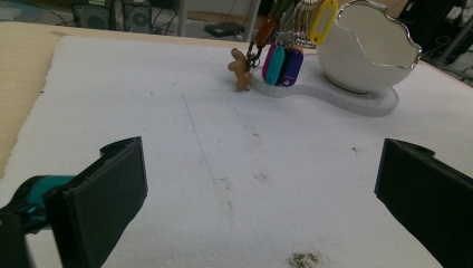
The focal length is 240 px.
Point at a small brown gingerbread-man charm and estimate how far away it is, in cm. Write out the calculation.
Position in the image: (237, 66)
Edge pixels: (231, 50), (249, 89)
Apparent size = sqrt((249 - 231)**2 + (89 - 50)**2) = 43 px
Physical size ~ 5.4 cm
Depth = focal length * physical size / apparent size = 240 * 5.4 / 43 = 30.1 cm
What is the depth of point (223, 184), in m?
0.196
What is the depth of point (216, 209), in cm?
17.8
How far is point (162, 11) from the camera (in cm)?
193.2
